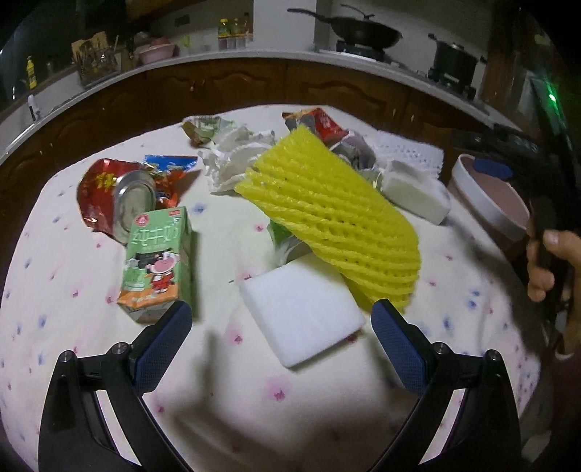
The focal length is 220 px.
Looking at the white foam block located at <301, 312>, how wide is it?
[A] 0.060 m
[B] 0.129 m
[C] 0.279 m
[D] 0.599 m
Answer: A
The white foam block located at <301, 312> and the crushed can located at <133, 203>: which of them is farther from the lens?
[A] the white foam block
[B] the crushed can
Answer: B
Roughly how far is the crushed can located at <133, 203> from the green milk carton located at <156, 261> in the actual scene?
[A] 0.261 m
[B] 0.130 m
[C] 0.065 m
Answer: C
